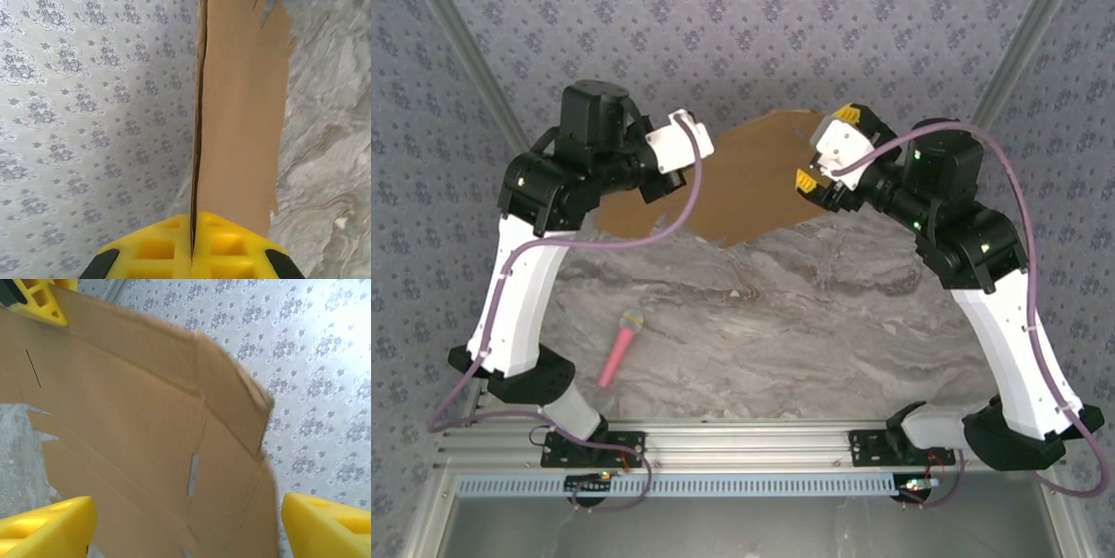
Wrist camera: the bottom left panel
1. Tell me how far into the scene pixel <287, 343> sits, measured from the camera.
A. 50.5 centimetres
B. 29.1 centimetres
A.
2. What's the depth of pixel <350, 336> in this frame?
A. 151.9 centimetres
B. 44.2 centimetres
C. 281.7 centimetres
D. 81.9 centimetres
B.
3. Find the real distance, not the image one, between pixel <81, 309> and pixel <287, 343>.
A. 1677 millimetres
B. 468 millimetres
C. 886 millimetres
B.
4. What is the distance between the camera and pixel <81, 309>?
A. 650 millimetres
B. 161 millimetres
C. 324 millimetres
B.
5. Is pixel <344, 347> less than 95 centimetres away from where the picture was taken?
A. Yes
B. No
A.
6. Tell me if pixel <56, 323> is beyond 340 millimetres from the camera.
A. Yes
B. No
B.
